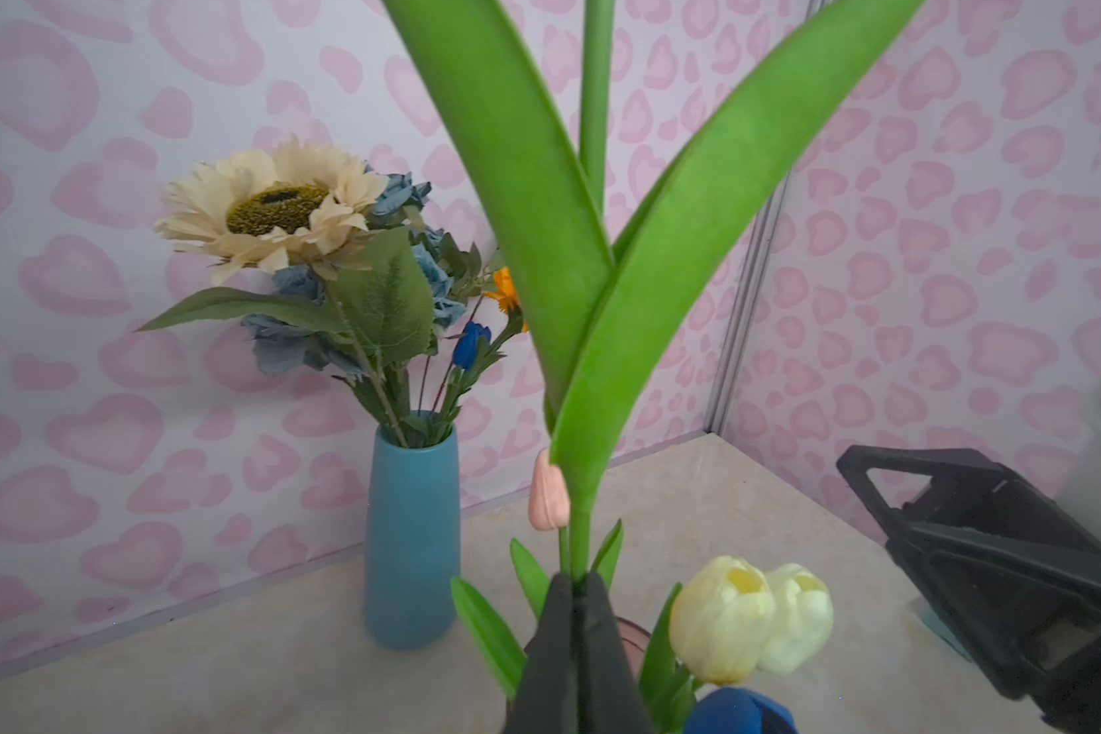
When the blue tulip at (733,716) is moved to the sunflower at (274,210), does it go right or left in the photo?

left

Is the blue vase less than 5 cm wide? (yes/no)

no

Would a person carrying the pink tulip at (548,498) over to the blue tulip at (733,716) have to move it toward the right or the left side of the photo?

right

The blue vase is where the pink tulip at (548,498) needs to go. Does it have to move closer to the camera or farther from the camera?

farther

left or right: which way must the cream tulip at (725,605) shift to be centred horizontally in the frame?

left

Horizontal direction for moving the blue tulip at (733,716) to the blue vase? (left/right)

left

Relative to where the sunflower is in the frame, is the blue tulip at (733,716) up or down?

down

